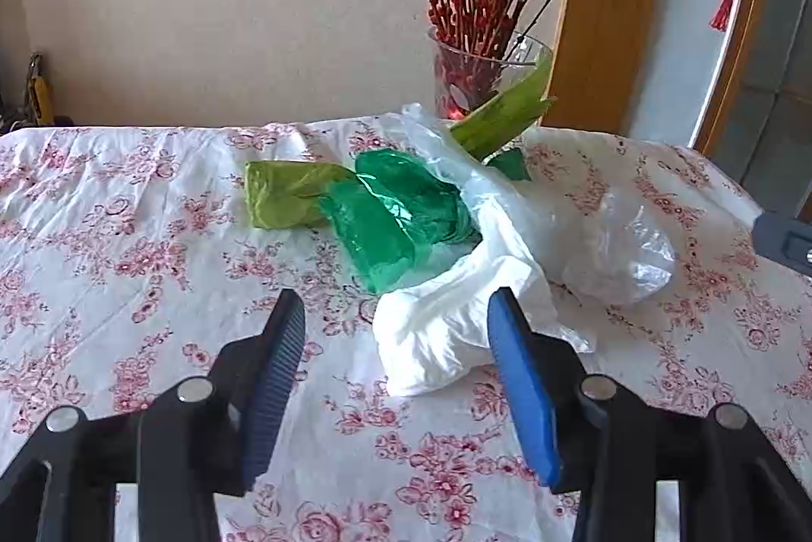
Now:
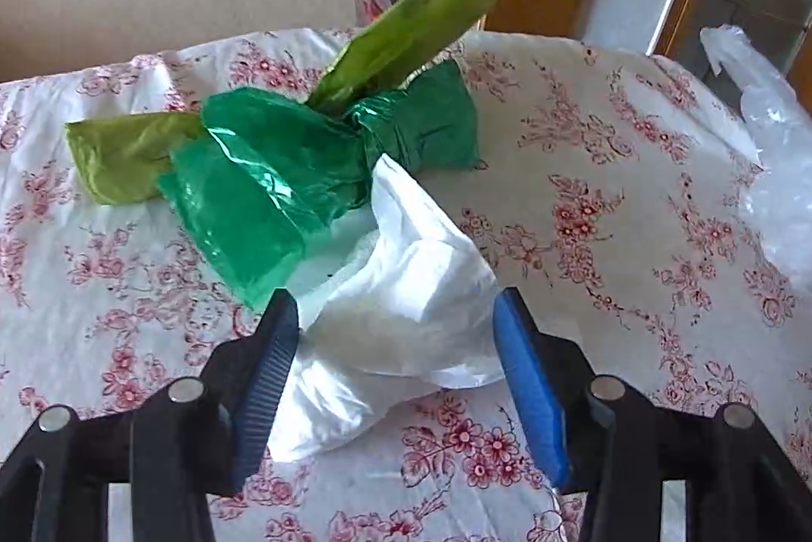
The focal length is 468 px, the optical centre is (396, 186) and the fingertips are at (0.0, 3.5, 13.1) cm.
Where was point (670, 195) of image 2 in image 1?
[677, 252]
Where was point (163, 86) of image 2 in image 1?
[299, 148]
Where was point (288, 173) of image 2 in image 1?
[410, 206]
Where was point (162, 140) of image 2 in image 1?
[316, 182]
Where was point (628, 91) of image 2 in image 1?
[651, 175]
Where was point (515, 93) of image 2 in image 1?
[561, 174]
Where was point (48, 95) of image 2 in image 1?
[198, 143]
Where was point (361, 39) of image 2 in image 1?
[453, 130]
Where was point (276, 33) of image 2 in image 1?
[382, 118]
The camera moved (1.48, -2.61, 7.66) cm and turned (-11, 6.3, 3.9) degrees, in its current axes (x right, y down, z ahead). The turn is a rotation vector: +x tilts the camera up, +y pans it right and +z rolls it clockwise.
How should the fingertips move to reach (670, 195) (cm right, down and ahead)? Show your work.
Same point in image 1: (677, 252)
Lens distortion: too large to triangulate
Estimated depth ~ 21.2 cm
Right of the camera ~ 14.2 cm
Down from the camera ~ 0.5 cm
Offset = (right, down, depth) - fingertips = (14.2, 0.5, 21.2) - (0.0, 3.5, 13.1) = (14.2, -3.0, 8.1) cm
Would the fingertips close on that exact spot? no
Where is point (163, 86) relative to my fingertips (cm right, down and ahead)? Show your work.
Same point in image 1: (299, 148)
Lens distortion: too large to triangulate
Estimated depth ~ 20.7 cm
Right of the camera ~ -11.5 cm
Down from the camera ~ -5.0 cm
Offset = (right, down, depth) - fingertips = (-11.5, -5.0, 20.7) - (0.0, 3.5, 13.1) = (-11.5, -8.5, 7.6) cm
Would the fingertips close on that exact spot? no
